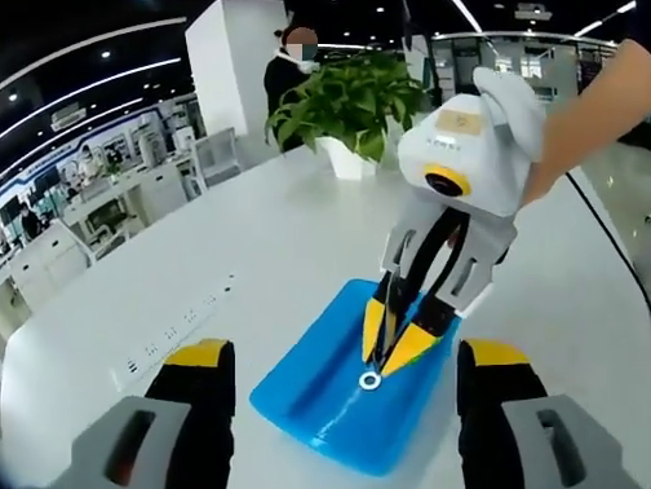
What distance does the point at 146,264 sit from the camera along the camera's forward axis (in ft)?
1.807

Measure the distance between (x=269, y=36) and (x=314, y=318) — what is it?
11.569 feet

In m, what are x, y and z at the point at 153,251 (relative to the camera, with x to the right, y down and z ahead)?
(-0.445, 0.027, 0.604)

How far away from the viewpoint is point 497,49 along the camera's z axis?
12.447 feet

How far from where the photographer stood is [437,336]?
15.4 centimetres

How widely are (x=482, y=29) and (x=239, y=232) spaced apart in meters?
6.439

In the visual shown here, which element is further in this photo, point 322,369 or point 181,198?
point 181,198

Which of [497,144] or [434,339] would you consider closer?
[497,144]

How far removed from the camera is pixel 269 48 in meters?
2.648

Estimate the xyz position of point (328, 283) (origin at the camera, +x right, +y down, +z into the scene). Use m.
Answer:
(0.004, 0.054, 0.372)

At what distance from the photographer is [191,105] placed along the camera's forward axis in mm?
4461

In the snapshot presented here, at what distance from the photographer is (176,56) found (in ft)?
11.632

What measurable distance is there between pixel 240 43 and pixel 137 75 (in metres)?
3.042

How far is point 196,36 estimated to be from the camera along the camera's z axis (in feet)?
7.941

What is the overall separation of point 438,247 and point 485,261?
39 mm

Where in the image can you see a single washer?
[370,380]

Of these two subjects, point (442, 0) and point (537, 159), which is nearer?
point (537, 159)

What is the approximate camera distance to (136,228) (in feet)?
8.441
